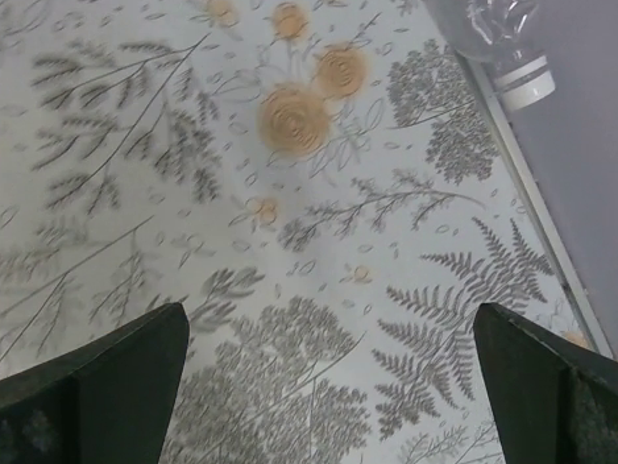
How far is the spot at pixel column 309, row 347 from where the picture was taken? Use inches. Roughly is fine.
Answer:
The spot at pixel column 309, row 347 sits about 11 in away.
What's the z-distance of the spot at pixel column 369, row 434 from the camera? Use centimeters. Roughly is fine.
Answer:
I'd say 30 cm.
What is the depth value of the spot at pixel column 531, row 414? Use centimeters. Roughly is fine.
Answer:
10 cm or so.
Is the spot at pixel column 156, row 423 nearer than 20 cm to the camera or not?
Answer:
Yes
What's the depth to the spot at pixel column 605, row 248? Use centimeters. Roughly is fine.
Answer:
About 34 cm.
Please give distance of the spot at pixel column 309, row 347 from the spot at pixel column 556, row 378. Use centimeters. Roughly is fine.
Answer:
About 20 cm apart.
